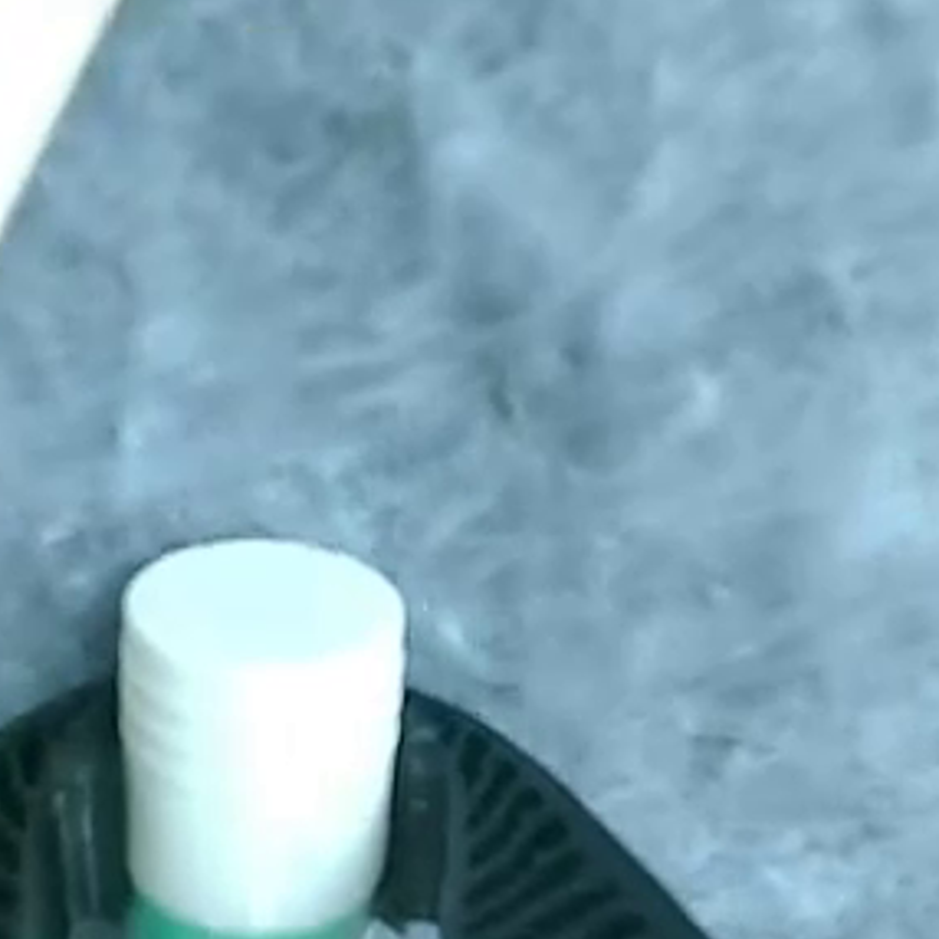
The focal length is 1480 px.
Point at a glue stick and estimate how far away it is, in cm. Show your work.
Position in the image: (261, 648)
Opposite edges: (136, 889), (372, 889)
Apparent size = 372 - 136 = 236 px
Real size ≈ 1.7 cm
Depth = focal length · real size / apparent size = 1480 · 1.7 / 236 = 10.7 cm
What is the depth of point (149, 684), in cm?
10.1
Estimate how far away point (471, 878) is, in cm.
10.1
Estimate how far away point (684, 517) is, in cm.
11.1
